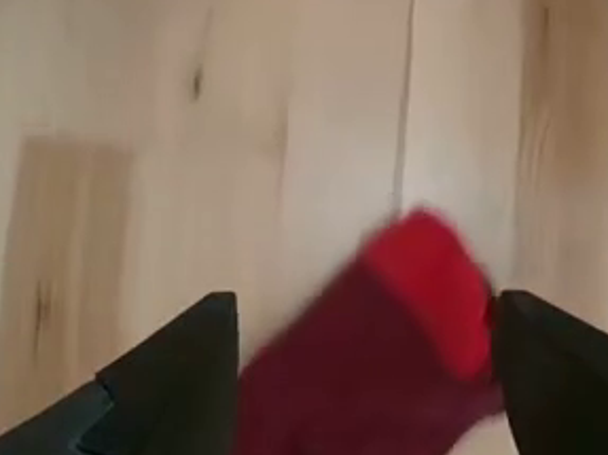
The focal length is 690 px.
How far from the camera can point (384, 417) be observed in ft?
0.788

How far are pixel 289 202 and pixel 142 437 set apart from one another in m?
0.181

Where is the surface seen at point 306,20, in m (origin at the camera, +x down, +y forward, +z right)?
(-0.076, 0.250, 0.001)

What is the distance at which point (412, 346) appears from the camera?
0.244 metres

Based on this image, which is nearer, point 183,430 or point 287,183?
point 183,430

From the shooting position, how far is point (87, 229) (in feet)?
0.755

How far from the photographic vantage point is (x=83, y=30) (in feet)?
0.774

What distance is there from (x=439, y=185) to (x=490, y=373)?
7.0 centimetres

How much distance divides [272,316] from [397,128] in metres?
0.082

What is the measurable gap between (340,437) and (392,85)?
0.416ft

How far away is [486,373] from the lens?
247 millimetres

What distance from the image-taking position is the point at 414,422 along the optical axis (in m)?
0.242

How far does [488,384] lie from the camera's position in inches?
9.70

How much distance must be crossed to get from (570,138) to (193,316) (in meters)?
0.209

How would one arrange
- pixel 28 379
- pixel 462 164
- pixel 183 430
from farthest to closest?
pixel 462 164
pixel 28 379
pixel 183 430

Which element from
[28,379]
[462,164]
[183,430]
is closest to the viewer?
[183,430]

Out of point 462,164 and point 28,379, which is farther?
point 462,164

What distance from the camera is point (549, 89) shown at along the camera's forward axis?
26.2 cm

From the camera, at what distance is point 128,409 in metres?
0.069

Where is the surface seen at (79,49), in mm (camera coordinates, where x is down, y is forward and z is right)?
(-62, 235, -78)

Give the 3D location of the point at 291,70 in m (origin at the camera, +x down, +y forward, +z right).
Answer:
(-0.057, 0.247, -0.005)

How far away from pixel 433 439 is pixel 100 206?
14.0 centimetres
